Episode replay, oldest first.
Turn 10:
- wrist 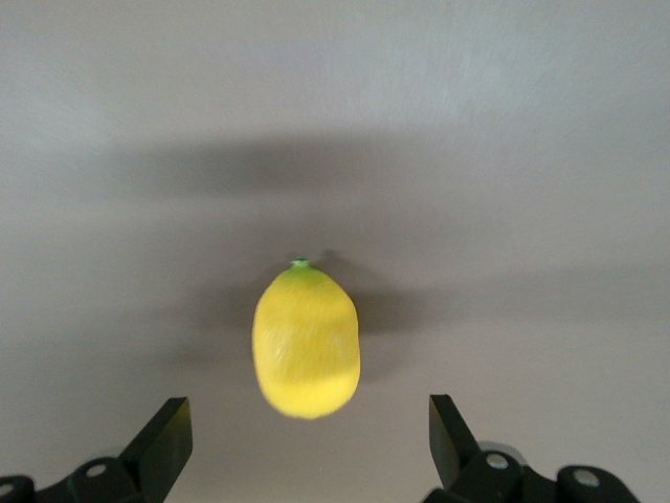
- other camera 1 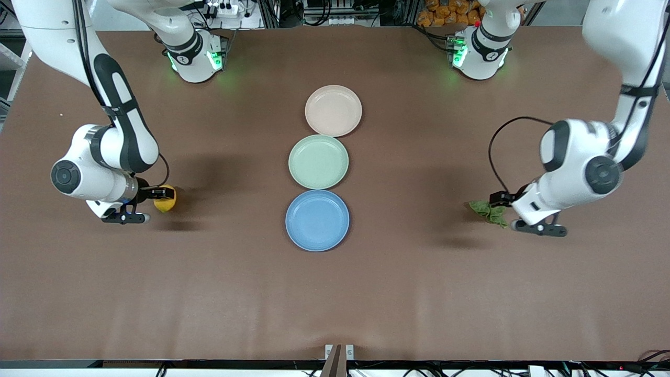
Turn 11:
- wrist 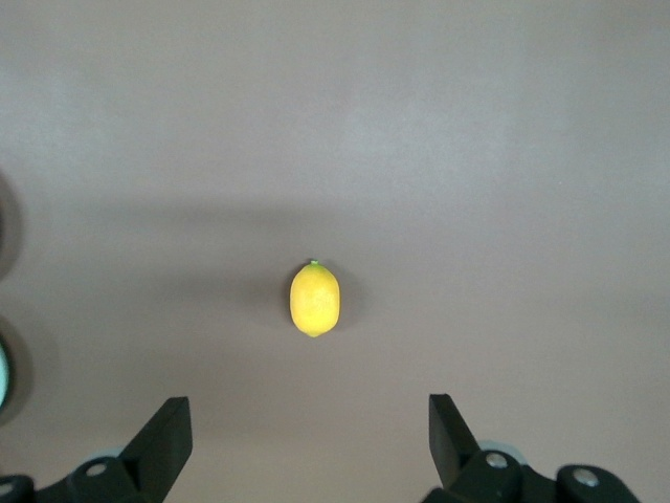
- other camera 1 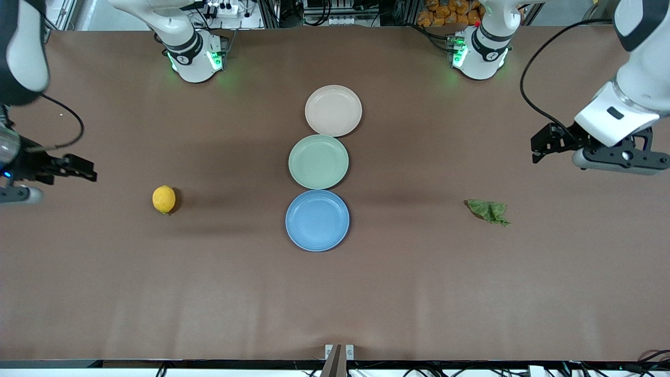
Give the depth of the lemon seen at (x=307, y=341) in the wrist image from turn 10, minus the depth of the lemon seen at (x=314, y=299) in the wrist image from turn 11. -25.7cm
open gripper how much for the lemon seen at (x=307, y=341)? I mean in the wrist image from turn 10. 6.1cm
